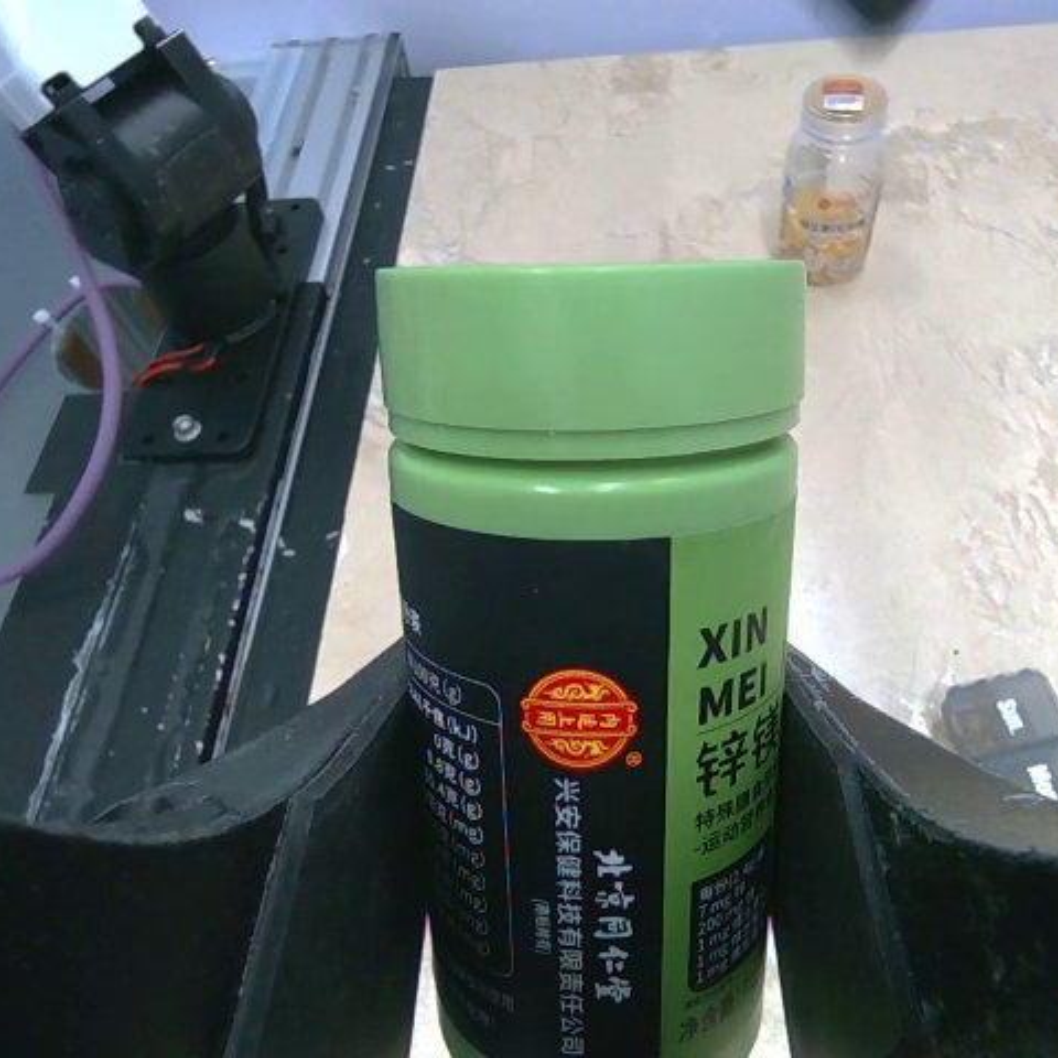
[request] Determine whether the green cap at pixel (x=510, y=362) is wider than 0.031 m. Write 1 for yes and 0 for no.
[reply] 0
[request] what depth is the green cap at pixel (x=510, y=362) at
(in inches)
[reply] 3.2 in
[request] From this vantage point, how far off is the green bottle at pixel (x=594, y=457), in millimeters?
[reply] 82 mm
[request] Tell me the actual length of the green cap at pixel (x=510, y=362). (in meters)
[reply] 0.044 m
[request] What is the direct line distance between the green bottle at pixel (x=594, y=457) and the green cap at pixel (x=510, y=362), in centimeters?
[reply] 1.2 cm
